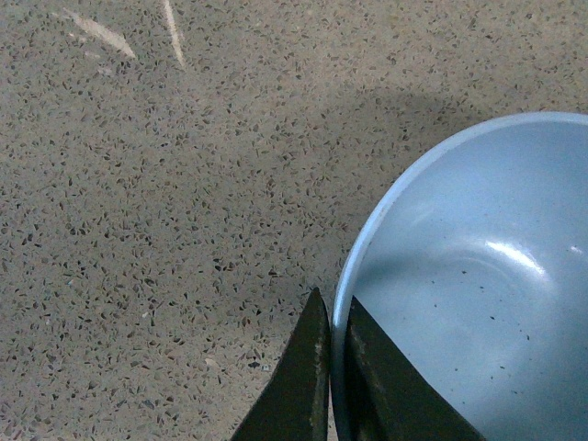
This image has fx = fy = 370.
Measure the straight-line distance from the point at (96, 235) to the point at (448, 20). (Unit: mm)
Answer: 193
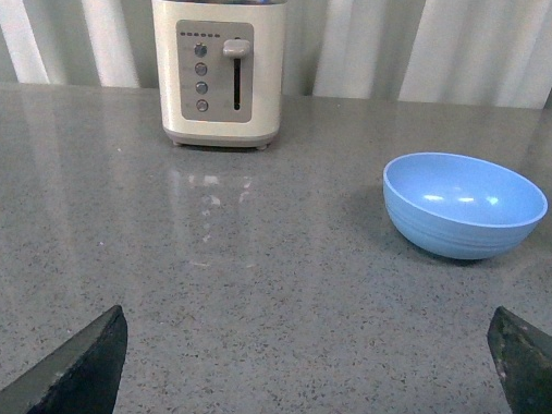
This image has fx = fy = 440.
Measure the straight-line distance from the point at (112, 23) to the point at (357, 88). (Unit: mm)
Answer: 434
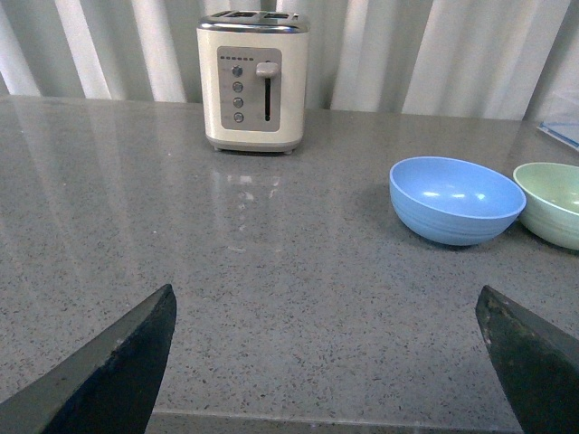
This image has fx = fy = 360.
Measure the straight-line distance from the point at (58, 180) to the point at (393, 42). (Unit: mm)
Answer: 641
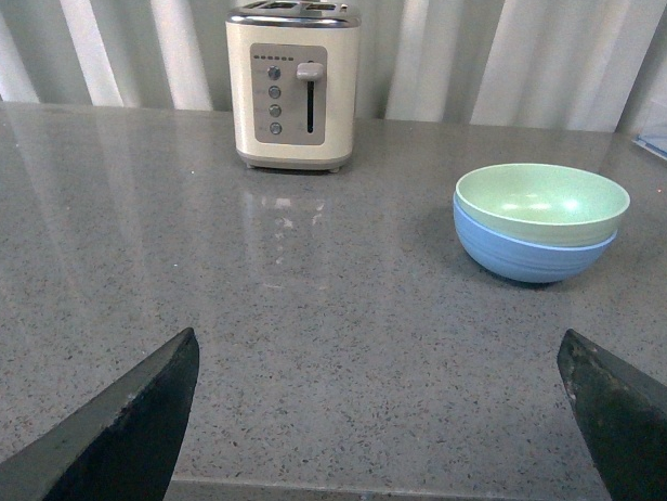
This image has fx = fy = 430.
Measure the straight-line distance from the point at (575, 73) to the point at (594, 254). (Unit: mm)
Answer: 568
